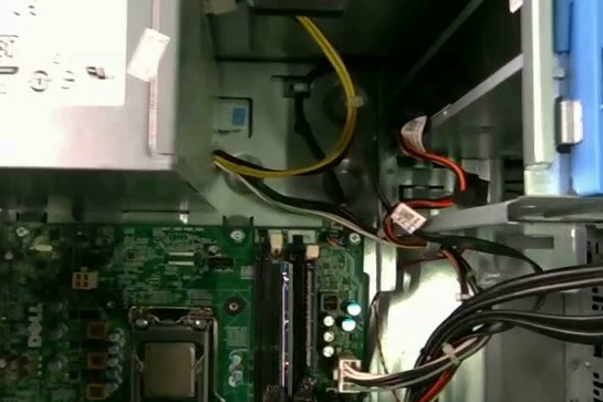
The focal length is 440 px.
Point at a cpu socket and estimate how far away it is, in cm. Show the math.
Position in the image: (174, 339)
Edge pixels: (131, 361), (212, 364)
Span in pixels = √((212 - 131)² + (364 - 361)²) = 81 px
Actual span ≈ 4.8 cm
Distance from the camera = focal length · actual span / span in pixels = 440 · 4.8 / 81 = 26.1 cm
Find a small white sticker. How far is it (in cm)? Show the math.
Position in the image: (152, 44)
Edge pixels: (139, 77), (157, 31)
Span in pixels = √((157 - 139)² + (77 - 31)²) = 49 px
Actual span ≈ 1.5 cm
Distance from the camera = focal length · actual span / span in pixels = 440 · 1.5 / 49 = 13.5 cm
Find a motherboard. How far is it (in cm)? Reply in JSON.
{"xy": [115, 341], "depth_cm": 26.1}
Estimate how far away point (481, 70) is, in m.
0.17
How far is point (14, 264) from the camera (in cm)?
26.8
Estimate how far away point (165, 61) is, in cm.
13.1
